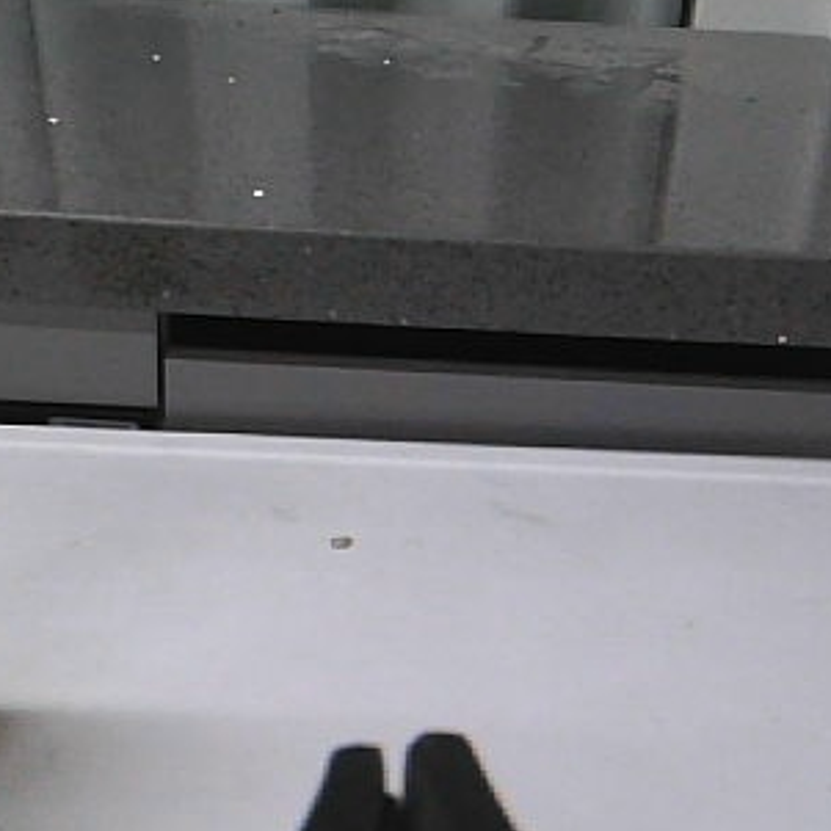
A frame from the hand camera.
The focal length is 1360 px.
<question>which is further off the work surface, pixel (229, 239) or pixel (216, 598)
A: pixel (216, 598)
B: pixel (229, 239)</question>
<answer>B</answer>
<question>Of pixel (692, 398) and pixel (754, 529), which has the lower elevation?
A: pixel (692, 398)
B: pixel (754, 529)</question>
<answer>B</answer>
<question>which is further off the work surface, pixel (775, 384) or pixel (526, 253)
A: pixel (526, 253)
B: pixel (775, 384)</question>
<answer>A</answer>
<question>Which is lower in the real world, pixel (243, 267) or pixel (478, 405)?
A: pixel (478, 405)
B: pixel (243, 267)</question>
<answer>A</answer>
